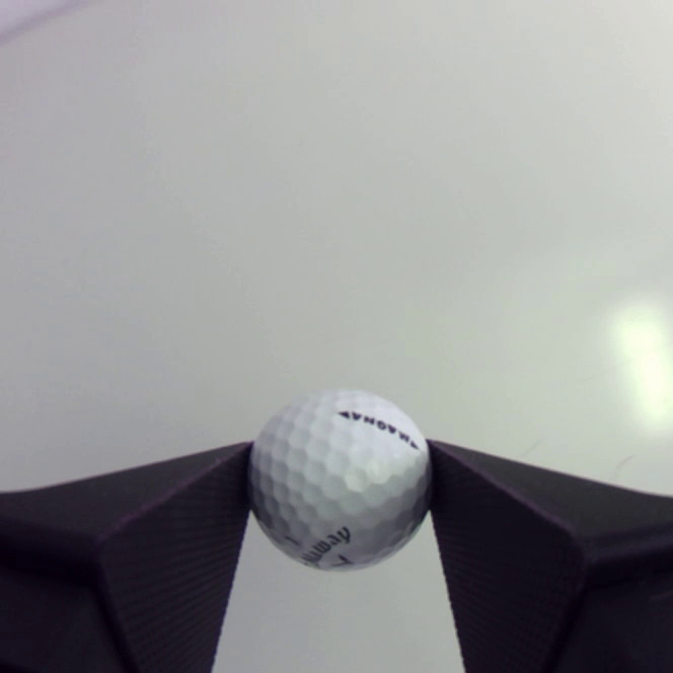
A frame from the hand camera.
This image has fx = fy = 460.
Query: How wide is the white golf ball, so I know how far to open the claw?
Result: 48 millimetres
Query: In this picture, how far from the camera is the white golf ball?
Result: 107 millimetres
